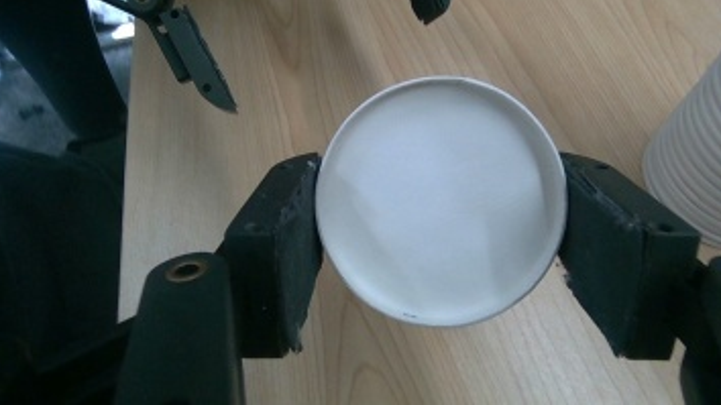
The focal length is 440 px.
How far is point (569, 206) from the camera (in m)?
0.091
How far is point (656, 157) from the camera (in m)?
0.209
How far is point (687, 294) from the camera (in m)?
0.069
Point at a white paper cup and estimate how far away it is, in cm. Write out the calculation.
Position in the image: (442, 188)
Opposite edges: (316, 201), (565, 201)
Span in the image = 565 - 316 = 249 px
Physical span ≈ 5.1 cm
Distance = focal length * physical span / span in the image = 440 * 5.1 / 249 = 9.0 cm
